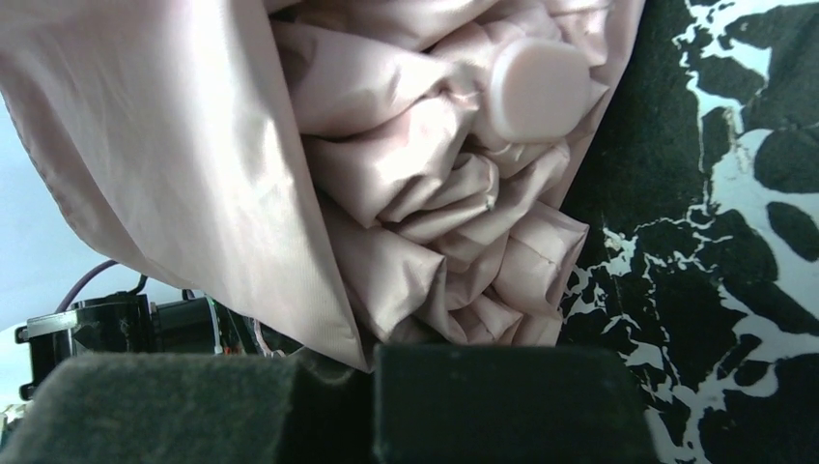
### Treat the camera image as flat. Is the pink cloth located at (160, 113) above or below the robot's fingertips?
Above.

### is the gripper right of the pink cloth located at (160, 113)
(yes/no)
Yes.

